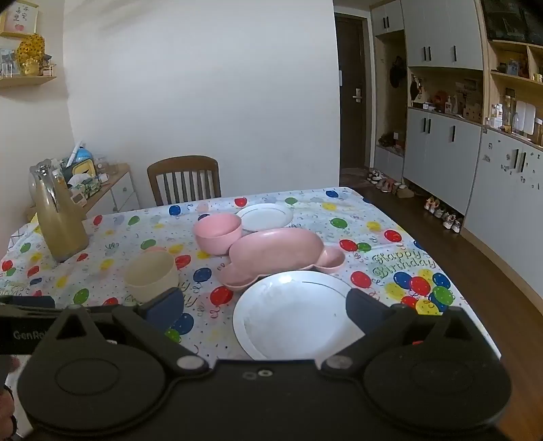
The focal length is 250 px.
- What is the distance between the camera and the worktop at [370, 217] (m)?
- ~0.661 m
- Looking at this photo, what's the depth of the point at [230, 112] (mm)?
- ~1292 mm
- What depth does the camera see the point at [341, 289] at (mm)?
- ~409 mm
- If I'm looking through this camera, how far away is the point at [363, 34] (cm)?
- ~234.4 cm
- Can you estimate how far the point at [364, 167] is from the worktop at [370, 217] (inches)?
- ~114.8 in
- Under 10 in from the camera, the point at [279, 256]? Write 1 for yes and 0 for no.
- 0
